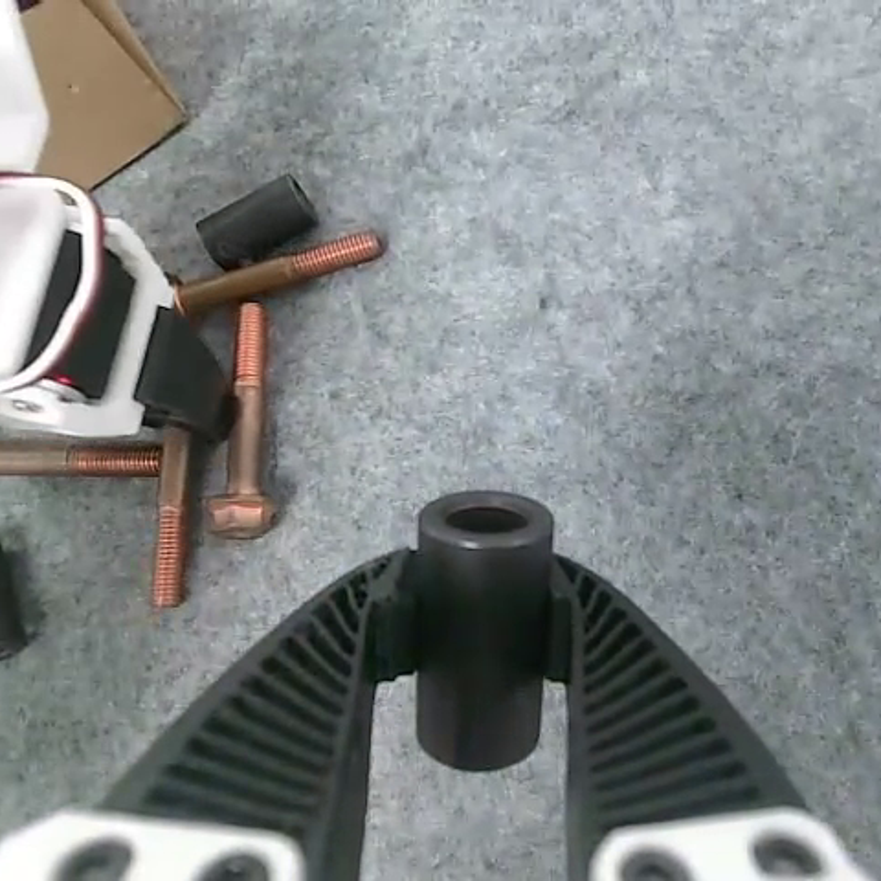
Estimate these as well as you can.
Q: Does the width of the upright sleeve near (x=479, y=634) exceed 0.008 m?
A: yep
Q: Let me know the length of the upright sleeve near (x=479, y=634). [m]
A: 0.041
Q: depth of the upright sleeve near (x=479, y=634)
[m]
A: 0.109
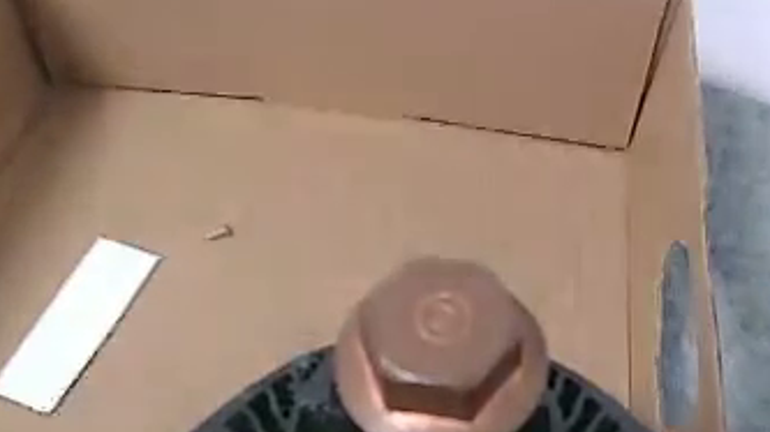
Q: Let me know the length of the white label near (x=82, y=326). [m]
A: 0.051
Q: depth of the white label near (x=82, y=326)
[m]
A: 0.270
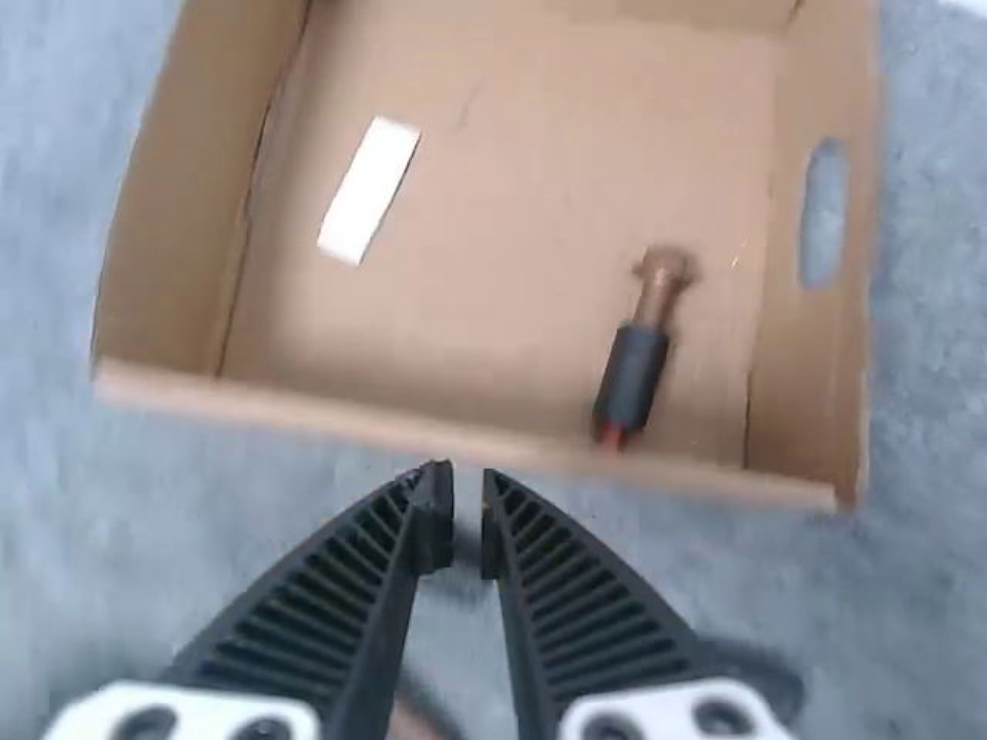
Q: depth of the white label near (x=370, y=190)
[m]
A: 0.251
